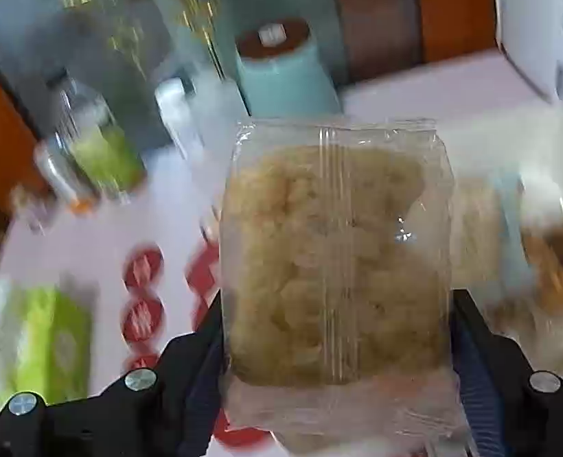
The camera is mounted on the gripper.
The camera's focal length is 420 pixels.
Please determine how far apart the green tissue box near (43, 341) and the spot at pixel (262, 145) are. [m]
0.363 meters.

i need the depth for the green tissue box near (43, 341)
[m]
0.360 meters.

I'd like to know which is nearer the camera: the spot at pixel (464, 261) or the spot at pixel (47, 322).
The spot at pixel (464, 261).

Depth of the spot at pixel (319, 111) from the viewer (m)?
0.486 meters.

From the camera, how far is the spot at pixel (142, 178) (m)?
0.557 meters.

